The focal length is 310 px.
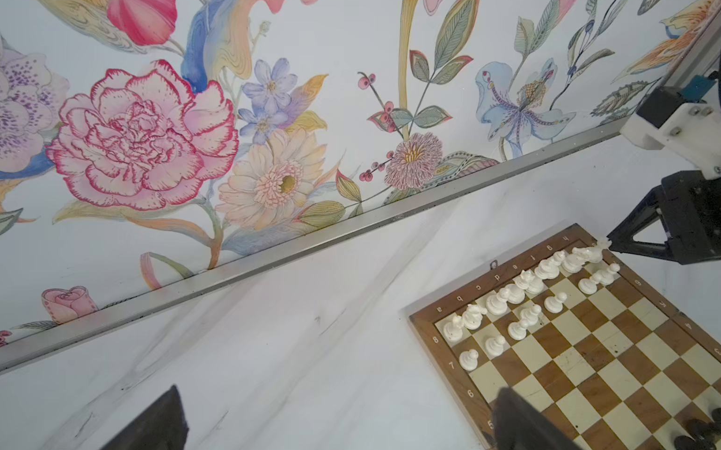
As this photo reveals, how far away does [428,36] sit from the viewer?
0.330 metres

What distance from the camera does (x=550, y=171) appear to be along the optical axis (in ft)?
1.545

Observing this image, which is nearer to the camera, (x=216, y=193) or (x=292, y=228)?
(x=216, y=193)

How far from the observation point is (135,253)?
338 millimetres

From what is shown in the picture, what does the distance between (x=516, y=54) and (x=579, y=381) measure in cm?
34.1

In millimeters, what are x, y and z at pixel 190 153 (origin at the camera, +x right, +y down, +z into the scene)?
(-165, -64, 295)

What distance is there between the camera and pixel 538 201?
438 mm

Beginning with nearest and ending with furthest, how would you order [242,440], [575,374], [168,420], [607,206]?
[168,420]
[242,440]
[575,374]
[607,206]

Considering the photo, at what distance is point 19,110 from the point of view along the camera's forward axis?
21.6 centimetres

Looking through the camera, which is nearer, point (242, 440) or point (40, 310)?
point (242, 440)

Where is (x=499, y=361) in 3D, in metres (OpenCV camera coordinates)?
(0.129, 0.119, 0.303)

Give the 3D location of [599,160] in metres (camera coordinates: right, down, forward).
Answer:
(0.344, -0.086, 0.482)

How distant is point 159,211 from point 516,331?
37.9 centimetres

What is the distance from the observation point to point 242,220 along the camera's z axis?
1.227 feet

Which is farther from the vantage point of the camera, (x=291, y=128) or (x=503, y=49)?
(x=503, y=49)

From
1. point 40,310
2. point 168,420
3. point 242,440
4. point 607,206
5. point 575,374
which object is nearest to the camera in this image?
point 168,420

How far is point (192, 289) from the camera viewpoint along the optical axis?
37.3cm

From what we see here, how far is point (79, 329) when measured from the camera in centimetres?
34.4

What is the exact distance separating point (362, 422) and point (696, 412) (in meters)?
0.278

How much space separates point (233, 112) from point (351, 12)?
13.5cm

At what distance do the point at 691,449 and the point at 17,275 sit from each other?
61.3 centimetres

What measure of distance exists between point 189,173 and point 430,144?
0.300 meters

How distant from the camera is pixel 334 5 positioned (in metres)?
0.269
